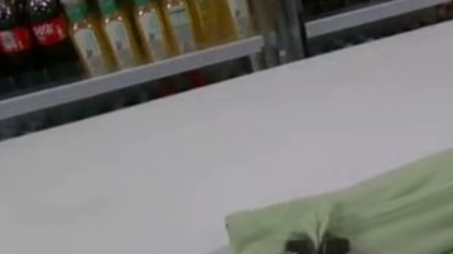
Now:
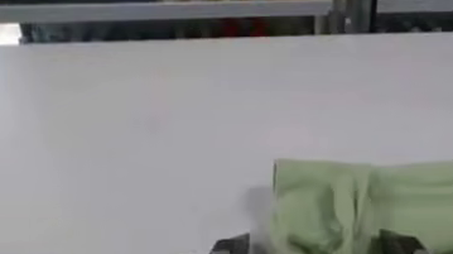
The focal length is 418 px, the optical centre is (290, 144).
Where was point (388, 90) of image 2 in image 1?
[340, 109]
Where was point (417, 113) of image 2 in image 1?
[375, 124]
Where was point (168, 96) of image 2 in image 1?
[112, 174]
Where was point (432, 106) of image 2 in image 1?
[388, 114]
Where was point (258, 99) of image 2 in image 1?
[209, 152]
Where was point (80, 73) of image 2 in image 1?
[9, 174]
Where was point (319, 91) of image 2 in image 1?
[271, 127]
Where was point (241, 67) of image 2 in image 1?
[184, 123]
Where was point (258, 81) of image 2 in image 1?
[205, 133]
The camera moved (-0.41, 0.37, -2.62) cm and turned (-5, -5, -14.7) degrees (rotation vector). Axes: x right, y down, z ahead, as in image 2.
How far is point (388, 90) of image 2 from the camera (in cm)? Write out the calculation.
Match in image 1: (340, 109)
Lens distortion: small
With the camera's turn undone = (340, 109) rotated by (5, 5, 14.7) degrees = (390, 90)
Shift in x = 390 - 388 = 2 px, too small to triangulate
Estimated depth ~ 43.4 cm
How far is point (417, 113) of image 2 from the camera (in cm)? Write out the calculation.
Match in image 1: (375, 124)
Lens distortion: small
With the camera's turn undone = (375, 124) rotated by (5, 5, 14.7) degrees = (421, 114)
Shift in x = 421 - 417 = 4 px, too small to triangulate
Estimated depth ~ 39.2 cm
